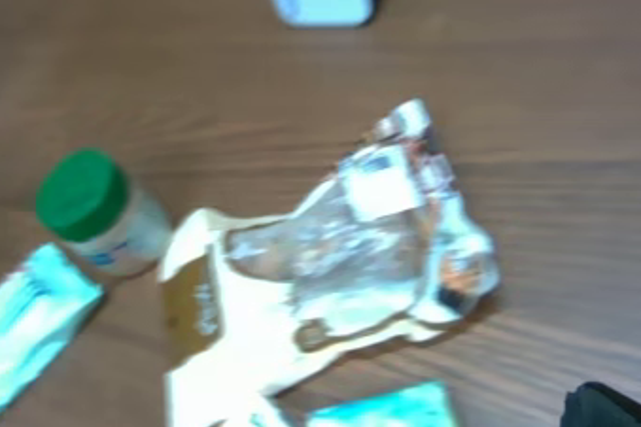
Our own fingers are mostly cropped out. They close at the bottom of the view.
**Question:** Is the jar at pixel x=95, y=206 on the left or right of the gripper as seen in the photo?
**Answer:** The answer is left.

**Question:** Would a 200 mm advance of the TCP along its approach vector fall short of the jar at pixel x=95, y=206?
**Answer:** yes

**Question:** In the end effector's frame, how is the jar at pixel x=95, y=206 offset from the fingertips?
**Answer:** It's 120 mm left, 111 mm down and 293 mm forward in the gripper's frame.

